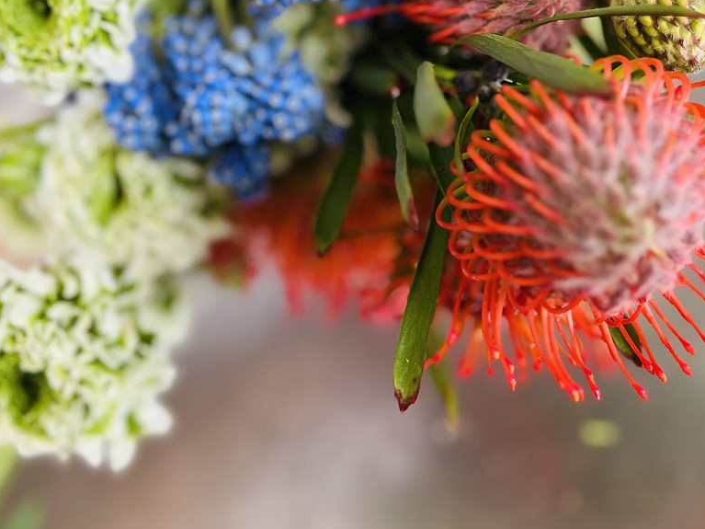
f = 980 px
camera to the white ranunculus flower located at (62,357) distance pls Around 31.7 centimeters.
